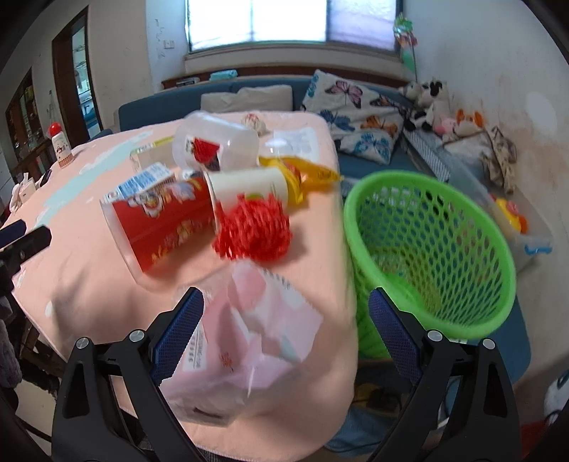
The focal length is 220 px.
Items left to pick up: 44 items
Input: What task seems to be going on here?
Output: It looks like items on a cluttered table are being picked up, perhaps to be sorted or tidied away.
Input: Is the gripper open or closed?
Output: The gripper is open, with a wide gap between its two black jaws.
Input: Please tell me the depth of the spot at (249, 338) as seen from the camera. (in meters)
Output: Approx. 0.103 metres
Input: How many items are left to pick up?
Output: 44 items
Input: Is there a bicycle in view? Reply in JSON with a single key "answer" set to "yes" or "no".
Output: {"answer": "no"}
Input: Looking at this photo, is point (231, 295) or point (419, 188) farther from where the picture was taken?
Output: Point (419, 188)
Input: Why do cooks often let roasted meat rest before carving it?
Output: Resting helps the meat hold on to its juices, so less runs out when it is cut.
